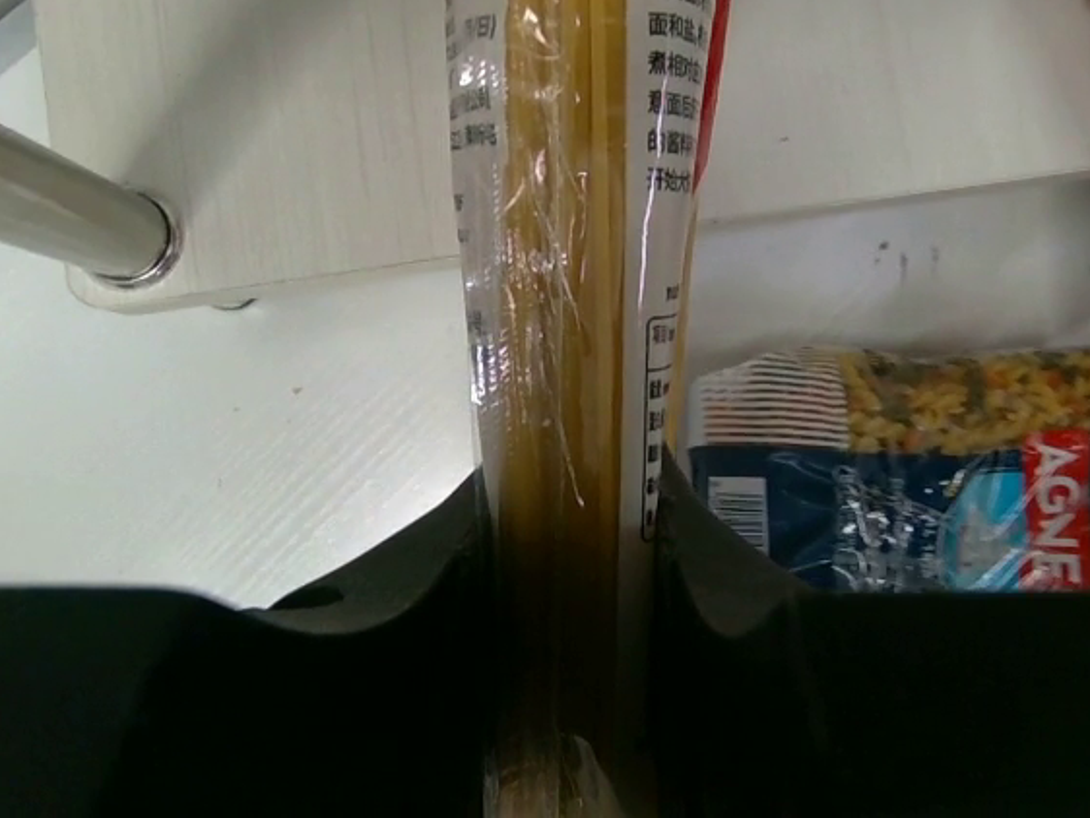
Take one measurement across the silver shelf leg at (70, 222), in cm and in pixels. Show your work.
Actual size ≈ 2.4 cm
Opposite edges: (54, 258), (94, 172)
Apparent size = √((94 - 54)² + (258 - 172)²) = 95 px
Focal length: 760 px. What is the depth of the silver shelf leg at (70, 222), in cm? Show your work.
Depth = focal length × actual size / apparent size = 760 × 2.4 / 95 = 19.2 cm
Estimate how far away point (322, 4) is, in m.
0.231
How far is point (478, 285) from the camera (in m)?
0.098
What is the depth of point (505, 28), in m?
0.090
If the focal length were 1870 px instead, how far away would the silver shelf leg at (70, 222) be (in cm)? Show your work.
Depth = focal length × actual size / apparent size = 1870 × 2.4 / 95 = 47.2 cm
